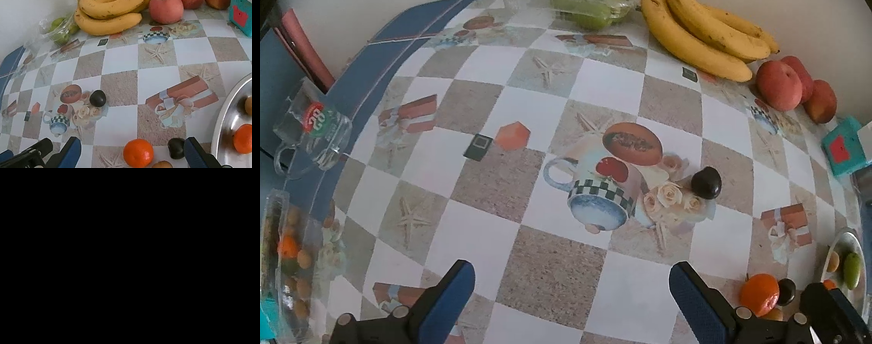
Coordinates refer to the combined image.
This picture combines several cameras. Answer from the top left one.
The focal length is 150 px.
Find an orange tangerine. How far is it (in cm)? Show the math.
Position in the image: (138, 153)
Edges: (123, 159), (153, 148)
Span in the image = √((153 − 123)² + (159 − 148)²) = 32 px
Real span ≈ 3.7 cm
Distance from the camera = focal length × real span / span in the image = 150 × 3.7 / 32 = 17.3 cm
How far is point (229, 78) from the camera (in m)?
0.193
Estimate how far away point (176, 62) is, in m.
0.233
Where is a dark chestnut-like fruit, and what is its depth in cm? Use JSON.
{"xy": [176, 148], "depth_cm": 16.0}
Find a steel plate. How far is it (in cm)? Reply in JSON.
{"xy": [224, 116], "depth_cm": 14.7}
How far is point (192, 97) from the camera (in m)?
0.201
